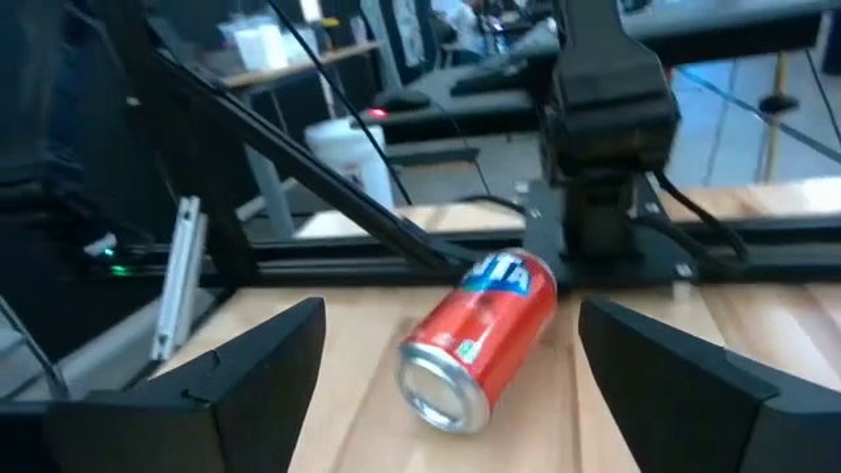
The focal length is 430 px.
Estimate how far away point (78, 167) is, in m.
0.500
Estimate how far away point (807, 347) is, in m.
0.255
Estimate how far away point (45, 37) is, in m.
0.501
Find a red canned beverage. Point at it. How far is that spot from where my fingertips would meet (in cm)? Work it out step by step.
Where the fingertips would meet: at (457, 311), depth ≈ 10.9 cm
Red canned beverage: at (468, 346), depth ≈ 22.4 cm
Forward = object depth − fingertip depth = 22.4 − 10.9 = 11.5 cm
Right of the fingertips ≈ 1.7 cm
Down from the fingertips ≈ 3.8 cm
Total distance = √(forward² + right² + down²) = √(11.5² + 1.7² + 3.8²) = 12.2 cm
